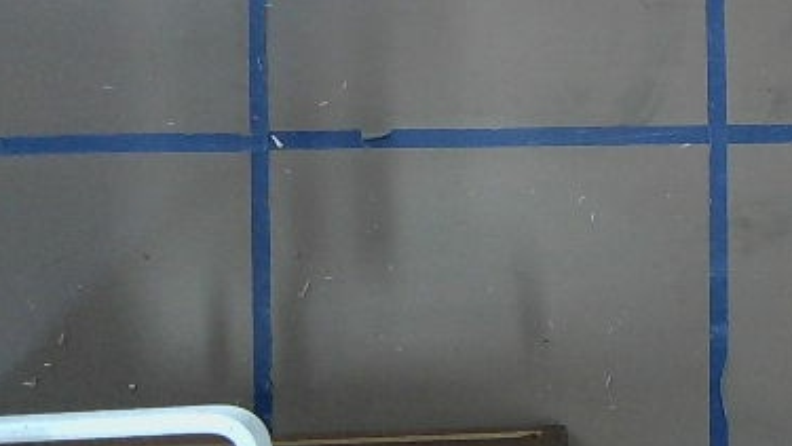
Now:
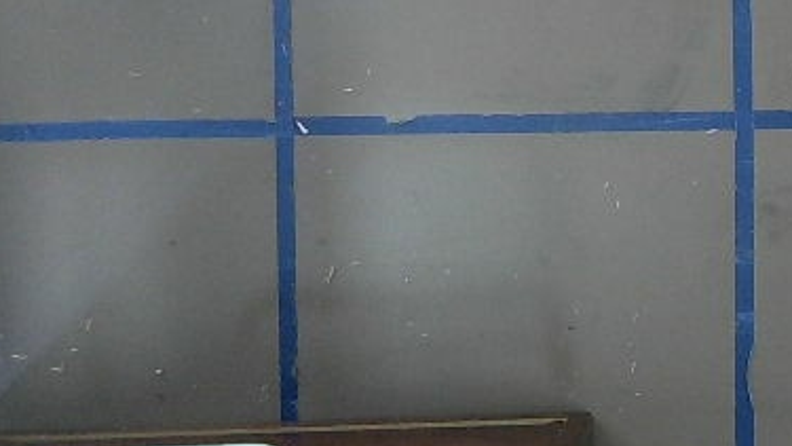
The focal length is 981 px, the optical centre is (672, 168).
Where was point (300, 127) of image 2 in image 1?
[275, 142]
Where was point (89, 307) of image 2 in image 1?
[62, 321]
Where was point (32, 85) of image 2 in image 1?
[5, 99]
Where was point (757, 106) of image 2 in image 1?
[730, 121]
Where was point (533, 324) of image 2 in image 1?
[508, 337]
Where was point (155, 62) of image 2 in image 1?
[129, 76]
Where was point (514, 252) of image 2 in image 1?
[489, 266]
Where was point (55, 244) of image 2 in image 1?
[28, 258]
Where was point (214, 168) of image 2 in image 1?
[188, 182]
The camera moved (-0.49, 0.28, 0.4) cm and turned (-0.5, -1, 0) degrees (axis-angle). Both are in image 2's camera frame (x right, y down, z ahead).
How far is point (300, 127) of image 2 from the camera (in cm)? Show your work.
Match in image 1: (275, 142)
Lens distortion: small
Corrected for the turn = (275, 142) rotated by (0.5, 1, 0) degrees = (295, 134)
Parallax in y = 134 - 127 = 7 px, too small to triangulate
Depth ≈ 52.2 cm
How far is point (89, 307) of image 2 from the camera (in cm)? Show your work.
Match in image 1: (62, 321)
Lens distortion: small
Corrected for the turn = (62, 321) rotated by (0.5, 1, 0) degrees = (86, 311)
Parallax in y = 311 - 307 = 4 px, too small to triangulate
Depth ≈ 53.0 cm
